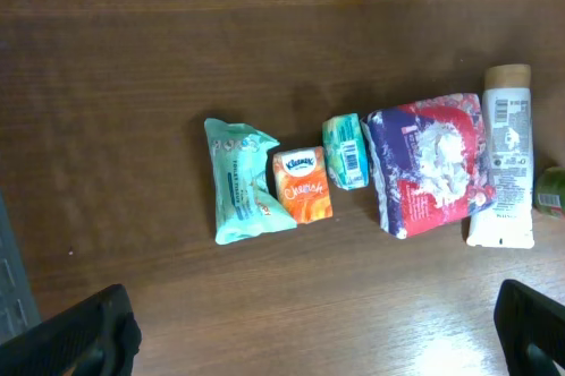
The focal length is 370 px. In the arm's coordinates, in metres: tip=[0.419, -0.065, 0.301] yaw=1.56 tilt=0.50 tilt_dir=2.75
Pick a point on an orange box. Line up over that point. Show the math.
Orange box: pixel (298, 165)
Going straight down, the gripper lands at: (260, 208)
Error right in the image ~ 0.040 m
Error up in the image ~ 0.042 m
Image right, in the arm's axes = (cos(yaw), sin(yaw)) = (cos(1.56), sin(1.56)) = (0.011, 1.000)
Image up, in the arm's axes = (-sin(yaw), cos(yaw)) = (-1.000, 0.011)
Move = error right * image right + error up * image up = 0.040 * (0.011, 1.000) + 0.042 * (-1.000, 0.011) = (-0.042, 0.040) m
Target = tip + move = (0.419, -0.065) + (-0.042, 0.040) = (0.377, -0.025) m
Length of the move = sqrt((-0.042)**2 + 0.040**2) = 0.058 m
Lined up before moving (within 0.02 m)? 0.058 >= 0.02, so no
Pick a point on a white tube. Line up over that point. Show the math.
White tube: pixel (500, 228)
Going straight down, the gripper lands at: (260, 208)
Error right in the image ~ 0.283 m
Error up in the image ~ -0.027 m
Image right, in the arm's axes = (cos(yaw), sin(yaw)) = (cos(1.56), sin(1.56)) = (0.011, 1.000)
Image up, in the arm's axes = (-sin(yaw), cos(yaw)) = (-1.000, 0.011)
Move = error right * image right + error up * image up = 0.283 * (0.011, 1.000) + (-0.027) * (-1.000, 0.011) = (0.030, 0.283) m
Target = tip + move = (0.419, -0.065) + (0.030, 0.283) = (0.449, 0.218) m
Length of the move = sqrt(0.030**2 + 0.283**2) = 0.285 m
Lined up before moving (within 0.02 m)? 0.285 >= 0.02, so no
